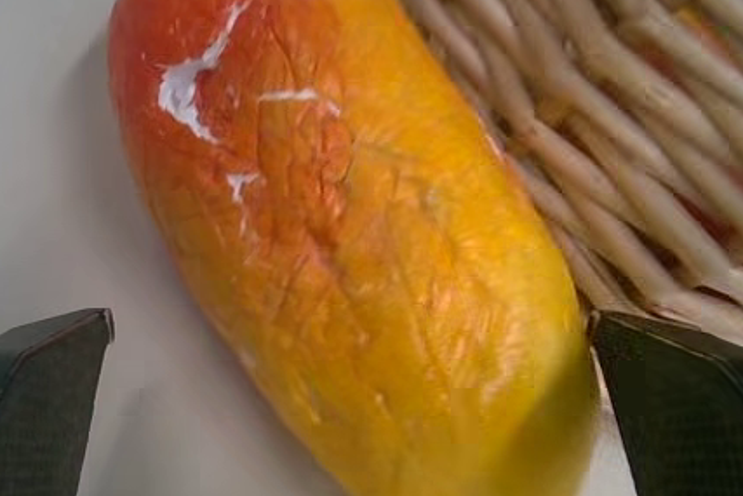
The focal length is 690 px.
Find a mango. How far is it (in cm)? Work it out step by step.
Position in the image: (355, 232)
Endpoints: (223, 335), (495, 150)
Apparent size = √((495 − 223)² + (335 − 150)²) = 329 px
Real size ≈ 4.5 cm
Depth = focal length × real size ÷ apparent size = 690 × 4.5 ÷ 329 = 9.4 cm
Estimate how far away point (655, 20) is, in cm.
9.0
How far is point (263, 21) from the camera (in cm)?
9.0
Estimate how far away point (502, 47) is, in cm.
10.9
